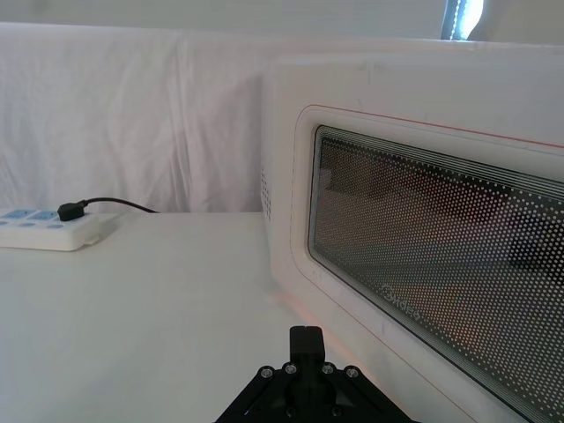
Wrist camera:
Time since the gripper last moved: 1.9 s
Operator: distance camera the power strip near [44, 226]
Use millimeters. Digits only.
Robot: 476
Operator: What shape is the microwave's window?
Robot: A rectangle with rounded corners
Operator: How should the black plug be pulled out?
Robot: Grip the plug body itself and pull it straight out, rather than tugging on the cord.
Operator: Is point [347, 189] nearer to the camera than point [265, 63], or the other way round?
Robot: point [347, 189]
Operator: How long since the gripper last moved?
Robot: 1.9 s
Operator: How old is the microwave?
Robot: I can't tell its age from the photo.
